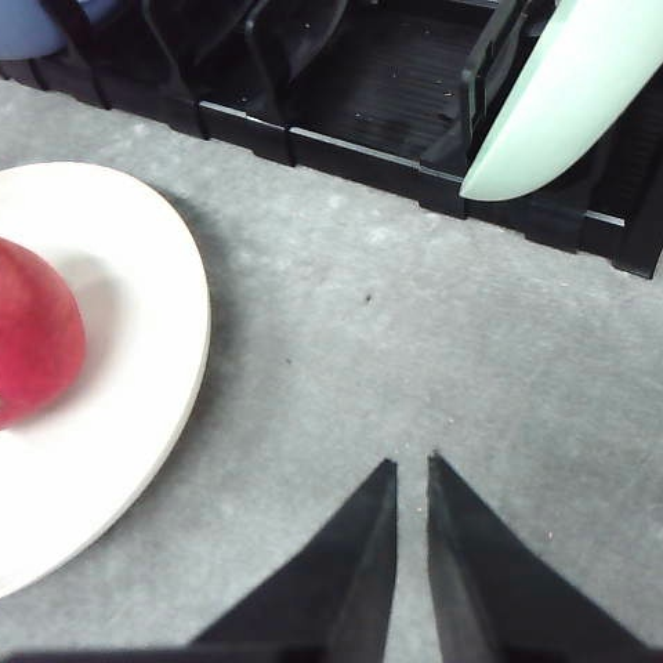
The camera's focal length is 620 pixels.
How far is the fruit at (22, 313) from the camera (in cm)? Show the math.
Physical span ≈ 6.8 cm
Edge pixels: (22, 246), (22, 421)
Span in the image = 421 − 246 = 175 px
Depth = focal length × physical span ÷ span in the image = 620 × 6.8 ÷ 175 = 24.1 cm
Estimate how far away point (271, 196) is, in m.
0.302
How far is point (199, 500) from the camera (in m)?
0.244
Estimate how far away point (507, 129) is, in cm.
16.3
